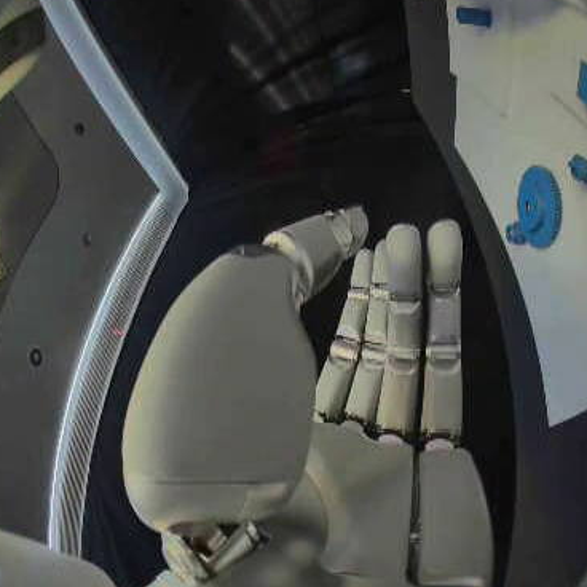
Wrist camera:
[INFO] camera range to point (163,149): 154 centimetres.
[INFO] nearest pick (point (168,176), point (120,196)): Point (120,196).
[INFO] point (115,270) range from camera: 124 centimetres.
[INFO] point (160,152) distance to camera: 152 centimetres.
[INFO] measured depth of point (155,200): 151 centimetres.
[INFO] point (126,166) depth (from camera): 126 centimetres.
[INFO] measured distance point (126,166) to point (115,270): 64 centimetres.
